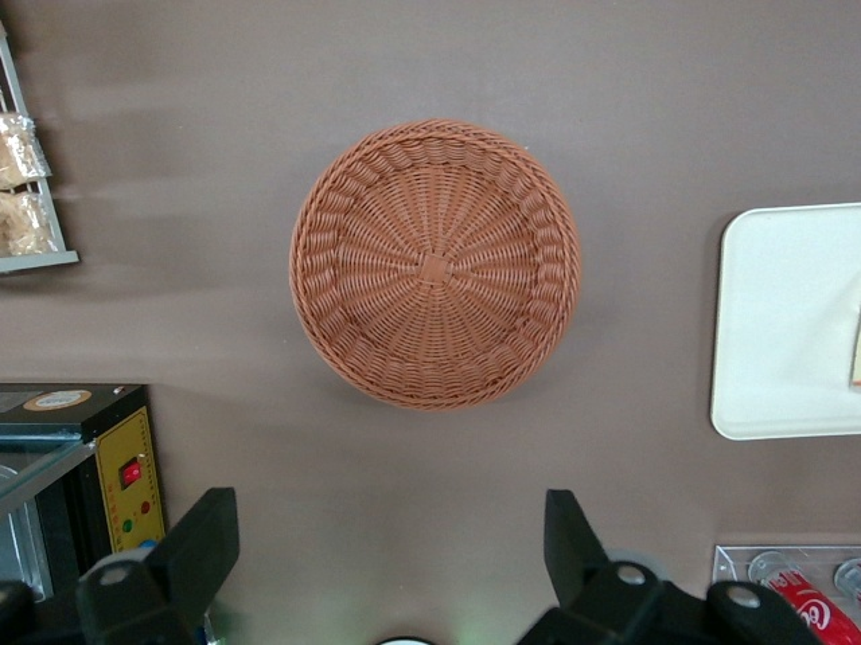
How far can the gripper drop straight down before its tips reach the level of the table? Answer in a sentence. I'd estimate 43.4 cm.
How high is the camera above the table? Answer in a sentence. It's 58.0 cm up.
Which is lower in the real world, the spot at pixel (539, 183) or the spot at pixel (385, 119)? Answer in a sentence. It's the spot at pixel (385, 119).
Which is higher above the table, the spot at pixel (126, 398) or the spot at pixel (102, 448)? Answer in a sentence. The spot at pixel (102, 448) is higher.
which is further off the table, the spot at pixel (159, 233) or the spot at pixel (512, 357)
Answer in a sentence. It's the spot at pixel (512, 357).
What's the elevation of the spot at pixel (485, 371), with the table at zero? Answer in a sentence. Its height is 3.5 cm.
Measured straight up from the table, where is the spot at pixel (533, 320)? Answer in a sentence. It's 3.2 cm up.
